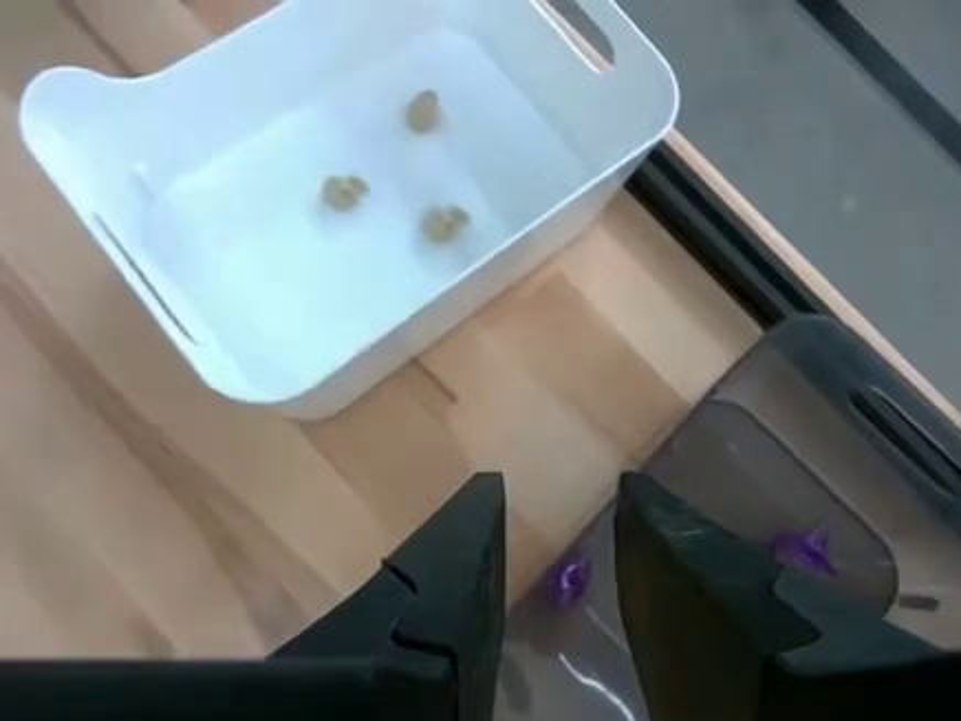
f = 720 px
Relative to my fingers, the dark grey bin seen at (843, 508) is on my right.
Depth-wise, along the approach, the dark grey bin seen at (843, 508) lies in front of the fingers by 177mm.
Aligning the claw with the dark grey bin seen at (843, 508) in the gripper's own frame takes 135mm to the right and 100mm down.
